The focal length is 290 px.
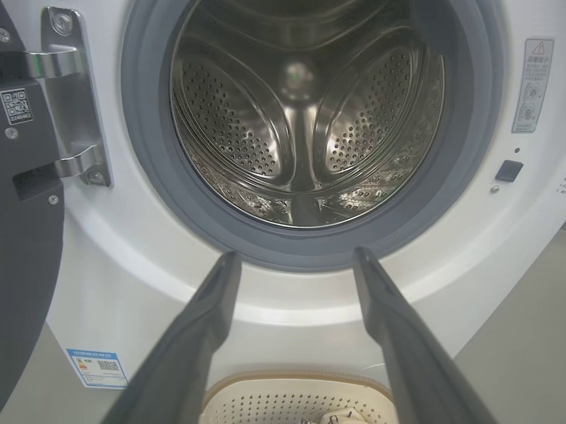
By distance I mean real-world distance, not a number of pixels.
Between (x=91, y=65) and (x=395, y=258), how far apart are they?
13.87 inches

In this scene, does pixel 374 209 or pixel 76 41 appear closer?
pixel 76 41

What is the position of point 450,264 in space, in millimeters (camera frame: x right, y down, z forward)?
(209, 65, 343)

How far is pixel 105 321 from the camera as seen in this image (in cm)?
36.5

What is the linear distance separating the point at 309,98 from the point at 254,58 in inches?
4.93

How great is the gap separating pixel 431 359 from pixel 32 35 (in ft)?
1.011

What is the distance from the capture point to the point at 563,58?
228mm

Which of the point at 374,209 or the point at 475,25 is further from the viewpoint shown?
the point at 374,209

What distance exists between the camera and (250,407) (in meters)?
0.421

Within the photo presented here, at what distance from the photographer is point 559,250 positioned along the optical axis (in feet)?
3.512

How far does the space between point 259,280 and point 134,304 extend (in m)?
0.149

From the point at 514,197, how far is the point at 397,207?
125mm

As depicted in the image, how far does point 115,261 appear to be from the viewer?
31.5cm

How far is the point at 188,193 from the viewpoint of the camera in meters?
0.300

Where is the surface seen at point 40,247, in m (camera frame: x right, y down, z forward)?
(-0.187, 0.027, 0.232)

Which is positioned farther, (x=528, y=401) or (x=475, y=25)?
(x=528, y=401)

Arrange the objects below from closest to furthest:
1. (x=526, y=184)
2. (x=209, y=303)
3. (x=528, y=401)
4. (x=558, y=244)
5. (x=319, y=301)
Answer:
(x=209, y=303) < (x=526, y=184) < (x=319, y=301) < (x=528, y=401) < (x=558, y=244)

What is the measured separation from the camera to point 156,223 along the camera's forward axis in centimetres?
31.3

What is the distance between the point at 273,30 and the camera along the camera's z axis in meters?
0.522

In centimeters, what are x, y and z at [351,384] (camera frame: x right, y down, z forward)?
(10.1, 25.6, 40.9)

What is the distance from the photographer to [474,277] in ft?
1.120

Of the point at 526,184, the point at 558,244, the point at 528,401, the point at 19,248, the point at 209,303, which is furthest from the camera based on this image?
the point at 558,244
